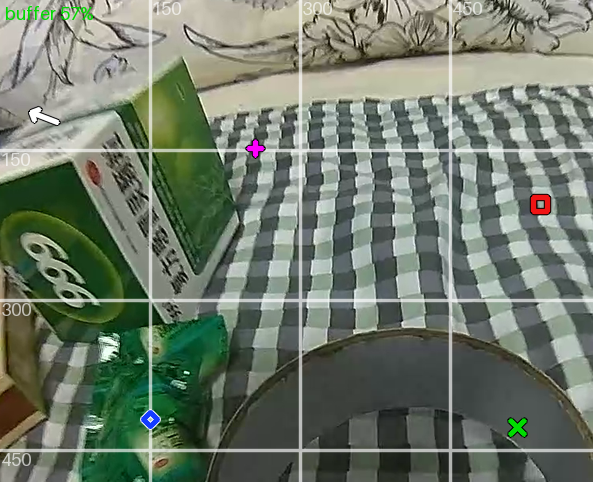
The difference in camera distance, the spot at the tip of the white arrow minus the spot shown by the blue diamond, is 281mm.
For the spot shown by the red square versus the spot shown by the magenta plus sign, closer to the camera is the spot shown by the red square.
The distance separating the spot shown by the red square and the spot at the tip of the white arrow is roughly 447mm.
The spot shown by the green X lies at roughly 105mm from the camera.
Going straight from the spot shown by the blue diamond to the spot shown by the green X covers 108mm.
